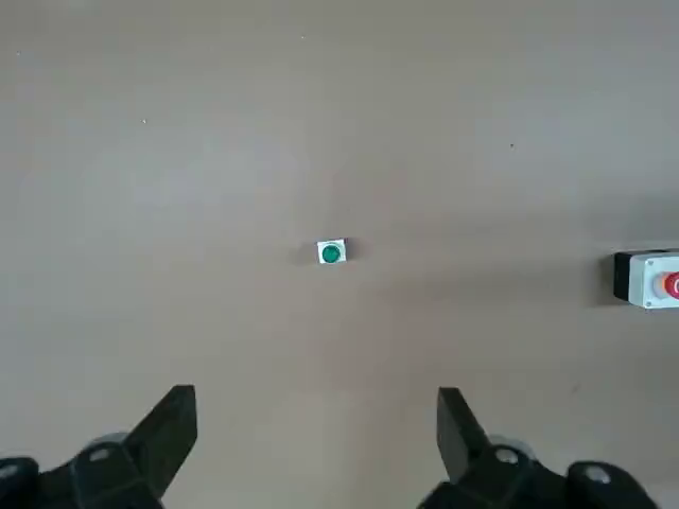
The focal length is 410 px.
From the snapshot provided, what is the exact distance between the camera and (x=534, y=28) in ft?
1.839

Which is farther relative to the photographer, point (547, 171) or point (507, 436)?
point (507, 436)

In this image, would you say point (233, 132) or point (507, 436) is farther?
point (507, 436)

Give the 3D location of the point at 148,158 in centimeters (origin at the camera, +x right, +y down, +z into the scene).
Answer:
(-28.2, -14.9, 59.7)

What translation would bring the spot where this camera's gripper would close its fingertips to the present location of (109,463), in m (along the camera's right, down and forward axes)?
(-0.045, -0.004, -0.063)

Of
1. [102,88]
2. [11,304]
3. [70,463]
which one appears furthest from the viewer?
[11,304]

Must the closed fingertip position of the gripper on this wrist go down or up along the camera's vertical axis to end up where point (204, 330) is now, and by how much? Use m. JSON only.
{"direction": "down", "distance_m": 0.058}

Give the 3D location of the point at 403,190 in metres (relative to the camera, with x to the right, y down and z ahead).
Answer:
(0.091, -0.102, 0.599)

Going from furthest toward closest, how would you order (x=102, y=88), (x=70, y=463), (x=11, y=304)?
(x=11, y=304)
(x=102, y=88)
(x=70, y=463)

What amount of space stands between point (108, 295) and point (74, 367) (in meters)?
0.136

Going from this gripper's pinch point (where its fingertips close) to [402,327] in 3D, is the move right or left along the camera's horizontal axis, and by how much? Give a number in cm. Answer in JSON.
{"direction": "right", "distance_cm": 10.2}

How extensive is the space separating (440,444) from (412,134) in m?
0.519

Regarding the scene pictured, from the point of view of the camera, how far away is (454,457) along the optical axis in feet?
0.391

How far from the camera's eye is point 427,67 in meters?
0.571

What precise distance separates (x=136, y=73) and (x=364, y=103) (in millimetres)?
326

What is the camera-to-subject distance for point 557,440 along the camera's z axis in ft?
2.157

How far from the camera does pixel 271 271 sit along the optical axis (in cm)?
62.2

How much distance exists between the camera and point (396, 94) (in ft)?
1.896

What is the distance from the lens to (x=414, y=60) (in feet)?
1.870

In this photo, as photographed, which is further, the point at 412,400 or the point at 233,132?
the point at 412,400

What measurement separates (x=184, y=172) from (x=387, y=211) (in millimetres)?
303

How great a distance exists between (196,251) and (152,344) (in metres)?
0.166

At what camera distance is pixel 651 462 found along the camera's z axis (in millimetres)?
661

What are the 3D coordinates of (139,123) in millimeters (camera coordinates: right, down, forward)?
(-291, -198, 590)

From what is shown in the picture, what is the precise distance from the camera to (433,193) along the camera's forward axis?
0.599 m

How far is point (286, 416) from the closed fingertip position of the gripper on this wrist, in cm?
54.6

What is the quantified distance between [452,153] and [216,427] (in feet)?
1.847
